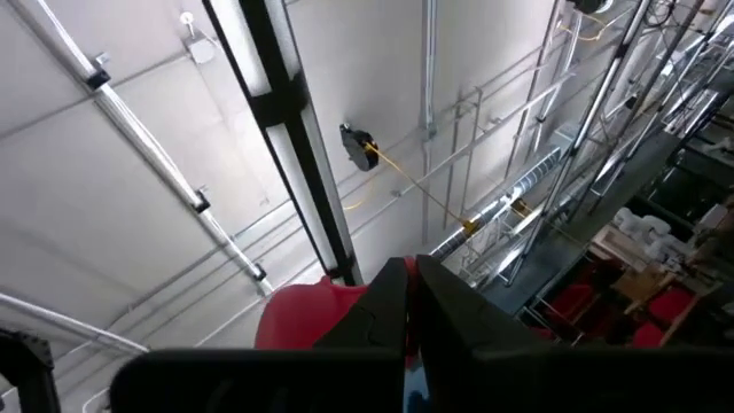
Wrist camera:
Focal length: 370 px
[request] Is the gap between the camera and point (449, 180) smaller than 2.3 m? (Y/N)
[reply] N
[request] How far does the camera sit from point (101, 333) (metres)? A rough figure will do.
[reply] approx. 2.3 m
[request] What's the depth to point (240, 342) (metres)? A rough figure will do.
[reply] approx. 3.4 m
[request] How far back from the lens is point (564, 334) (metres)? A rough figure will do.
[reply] approx. 4.1 m
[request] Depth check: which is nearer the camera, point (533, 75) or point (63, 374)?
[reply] point (63, 374)
